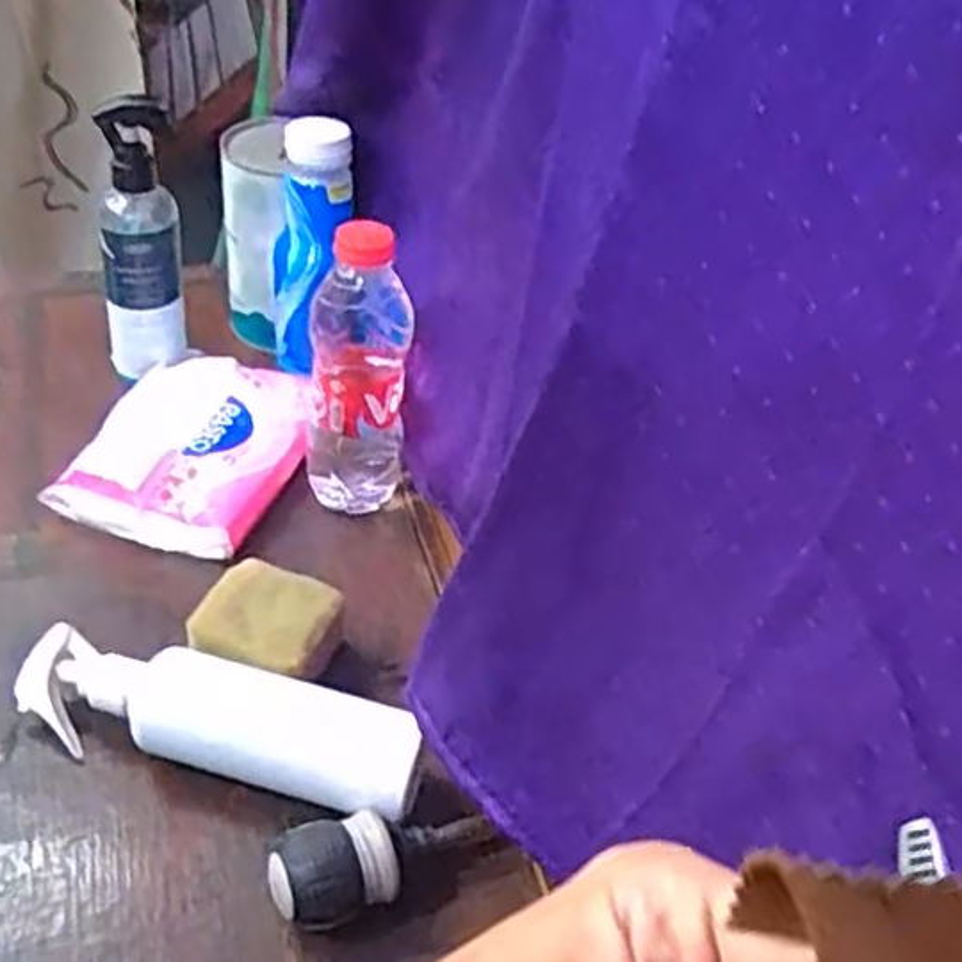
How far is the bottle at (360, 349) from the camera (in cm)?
62.4
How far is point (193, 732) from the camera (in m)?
0.482
